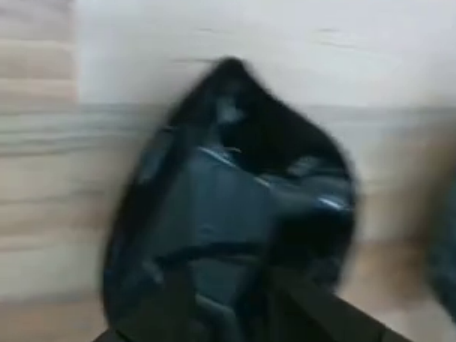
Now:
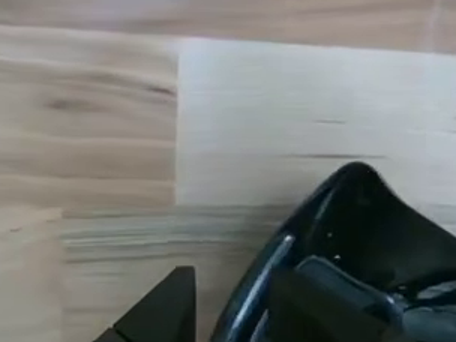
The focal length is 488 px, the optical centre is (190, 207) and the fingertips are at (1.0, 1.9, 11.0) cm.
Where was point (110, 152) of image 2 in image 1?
[13, 52]
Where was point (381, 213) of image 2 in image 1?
[253, 107]
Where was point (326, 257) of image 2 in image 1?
[209, 147]
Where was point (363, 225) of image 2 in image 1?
[238, 119]
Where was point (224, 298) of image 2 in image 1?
[121, 187]
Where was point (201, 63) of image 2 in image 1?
out of view
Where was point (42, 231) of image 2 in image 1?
out of view
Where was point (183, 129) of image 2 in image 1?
[80, 33]
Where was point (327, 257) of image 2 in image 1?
[210, 147]
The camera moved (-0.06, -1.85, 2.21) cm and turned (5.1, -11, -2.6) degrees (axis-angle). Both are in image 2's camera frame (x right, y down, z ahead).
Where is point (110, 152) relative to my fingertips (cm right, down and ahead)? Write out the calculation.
Match in image 1: (13, 52)
Lens distortion: small
Without the rotation = (13, 52) rotated by (-5.1, 11, 2.6) degrees = (122, 100)
Parallax in y = 100 − 152 = -52 px
Pixels from centre = 100 − 207 = -107 px
Depth = (focal length × move down − pixels from centre × move ahead) / parallax = (488 × (-1.85) − (-107) × 2.21) / (-52) = (-902.8 − (-236.47)) / (-52) = -666.33 / (-52) = 12.8 cm
Right of the camera = (x − centre x) × depth / focal length = (110 − 190) × 12.8 / 488 = -2.1 cm
Down from the camera = (y − centre y) × depth / focal length = (152 − 207) × 12.8 / 488 = -1.4 cm
Offset = (right, down, depth) − fingertips = (-2.1, -1.4, 12.8) − (1.0, 1.9, 11.0) = (-3.1, -3.3, 1.8) cm
Between the fingers? no
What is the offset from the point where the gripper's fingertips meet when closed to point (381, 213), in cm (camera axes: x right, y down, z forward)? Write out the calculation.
Match in image 1: (253, 107)
Lens distortion: small
Without the rotation = (253, 107) rotated by (-5.1, 11, 2.6) degrees = (354, 153)
Parallax in y = 153 − 213 = -60 px
Pixels from centre = 153 − 207 = -54 px
Depth = (focal length × move down − pixels from centre × move ahead) / parallax = (488 × (-1.85) − (-54) × 2.21) / (-60) = (-902.8 − (-119.34)) / (-60) = -783.46 / (-60) = 13.1 cm
Right of the camera = (x − centre x) × depth / focal length = (381 − 190) × 13.1 / 488 = 5.1 cm
Down from the camera = (y − centre y) × depth / focal length = (213 − 207) × 13.1 / 488 = 0.2 cm
Offset = (right, down, depth) − fingertips = (5.1, 0.2, 13.1) − (1.0, 1.9, 11.0) = (4.1, -1.7, 2.1) cm
Between the fingers? no
